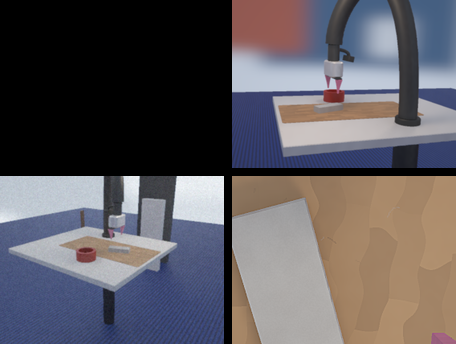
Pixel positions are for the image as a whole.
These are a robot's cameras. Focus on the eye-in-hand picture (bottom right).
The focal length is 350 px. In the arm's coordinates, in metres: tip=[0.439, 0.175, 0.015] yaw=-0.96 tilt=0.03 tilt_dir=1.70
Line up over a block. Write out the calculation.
Block: pixel (288, 290)
Where the gripper would land: (290, 287)
Offset right in the image ≈ -0.001 m
Offset up in the image ≈ -0.001 m
Image right, in the arm's axes = (cos(yaw), sin(yaw)) = (cos(-0.96), sin(-0.96)) = (0.574, -0.819)
Image up, in the arm's axes = (-sin(yaw), cos(yaw)) = (0.819, 0.574)
Move = offset right × image right + offset up × image up = -0.001 × (0.574, -0.819) + (-0.001) × (0.819, 0.574) = (-0.001, 0.000) m
New position = tip + move = (0.439, 0.175) + (-0.001, 0.000) = (0.438, 0.175) m
Distance to move = √((-0.001)² + 0.000²) = 0.001 m
Already lined up (within 0.02 m)? 0.001 < 0.02, so yes
